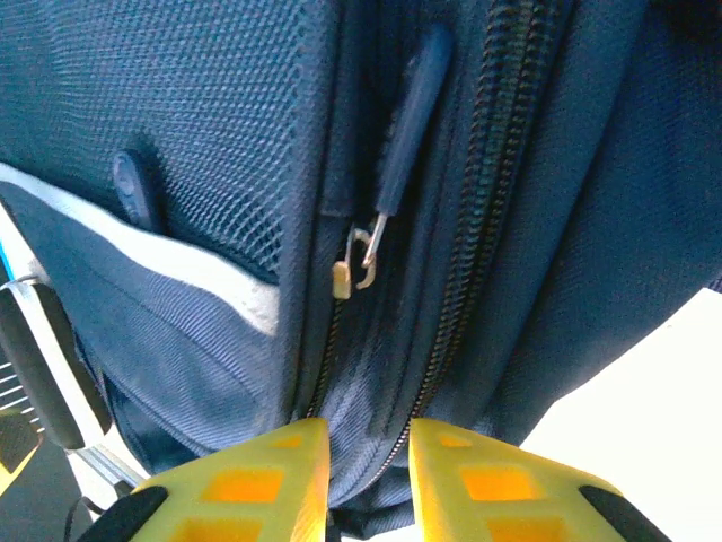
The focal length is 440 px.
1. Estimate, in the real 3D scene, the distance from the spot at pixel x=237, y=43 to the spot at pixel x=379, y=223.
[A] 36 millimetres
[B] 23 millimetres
A
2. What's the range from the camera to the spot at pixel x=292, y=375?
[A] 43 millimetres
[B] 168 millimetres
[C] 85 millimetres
C
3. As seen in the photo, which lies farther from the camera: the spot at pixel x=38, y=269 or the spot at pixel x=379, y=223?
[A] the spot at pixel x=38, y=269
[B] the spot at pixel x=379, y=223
A
